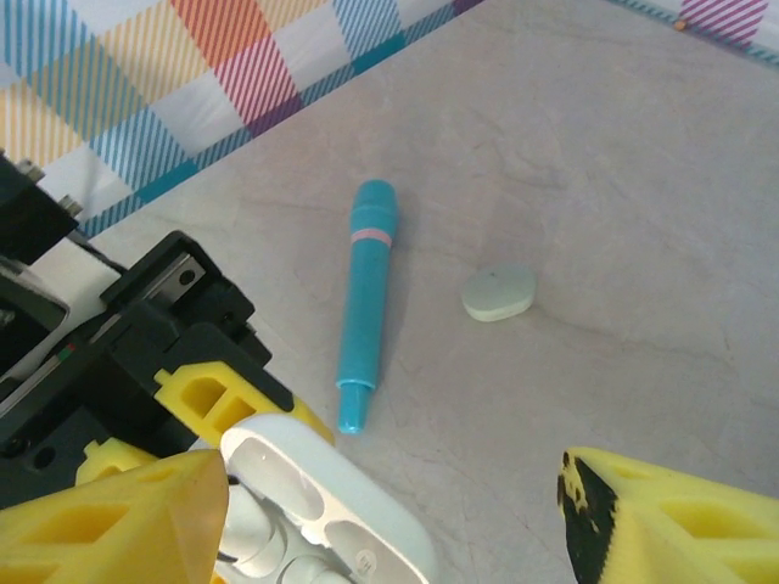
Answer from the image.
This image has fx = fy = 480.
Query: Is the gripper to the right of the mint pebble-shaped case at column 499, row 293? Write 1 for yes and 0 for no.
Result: 0
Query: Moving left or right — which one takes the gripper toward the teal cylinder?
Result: left
